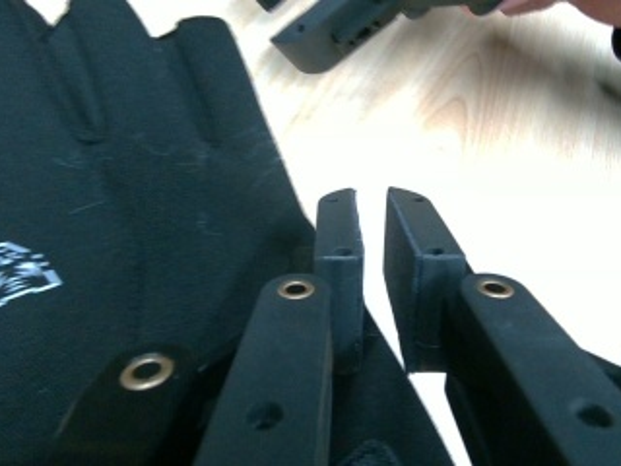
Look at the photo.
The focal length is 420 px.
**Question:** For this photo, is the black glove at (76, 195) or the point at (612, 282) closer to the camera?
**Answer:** the black glove at (76, 195)

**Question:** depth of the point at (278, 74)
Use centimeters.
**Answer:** 18 cm

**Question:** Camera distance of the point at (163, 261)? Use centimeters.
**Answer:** 13 cm

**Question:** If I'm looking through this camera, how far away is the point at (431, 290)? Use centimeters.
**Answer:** 8 cm

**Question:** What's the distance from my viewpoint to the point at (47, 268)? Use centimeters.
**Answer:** 12 cm

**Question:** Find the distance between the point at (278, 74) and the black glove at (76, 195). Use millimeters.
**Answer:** 91 mm

